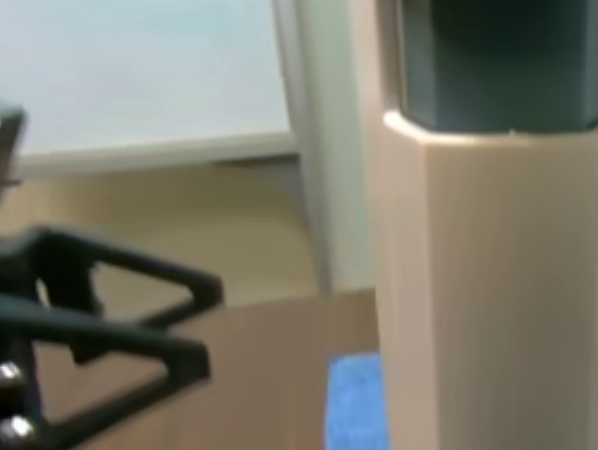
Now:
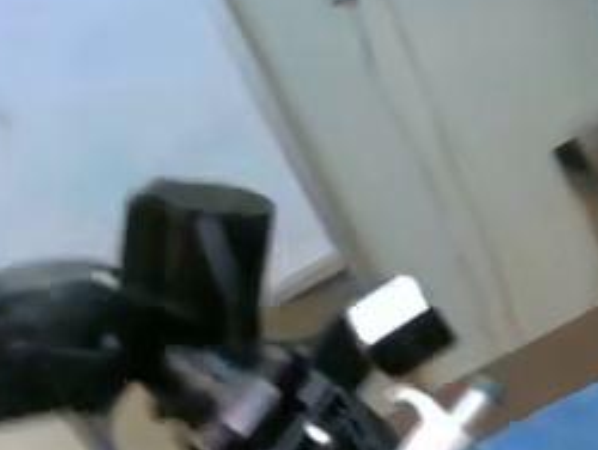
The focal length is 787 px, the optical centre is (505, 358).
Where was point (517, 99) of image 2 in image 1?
hidden
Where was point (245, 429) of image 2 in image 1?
moved
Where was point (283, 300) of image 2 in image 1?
[207, 159]
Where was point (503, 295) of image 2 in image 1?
hidden
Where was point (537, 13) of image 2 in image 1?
out of view
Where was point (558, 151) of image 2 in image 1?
hidden
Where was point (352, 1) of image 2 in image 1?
out of view
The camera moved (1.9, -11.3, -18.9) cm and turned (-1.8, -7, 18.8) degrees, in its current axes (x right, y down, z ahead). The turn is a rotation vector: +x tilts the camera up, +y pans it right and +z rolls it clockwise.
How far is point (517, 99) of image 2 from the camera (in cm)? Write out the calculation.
Match in image 1: hidden, so can't triangulate
Depth ≈ 176.7 cm
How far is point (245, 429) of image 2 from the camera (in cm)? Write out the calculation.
Match in image 1: it moved, so can't triangulate
Depth ≈ 36.6 cm
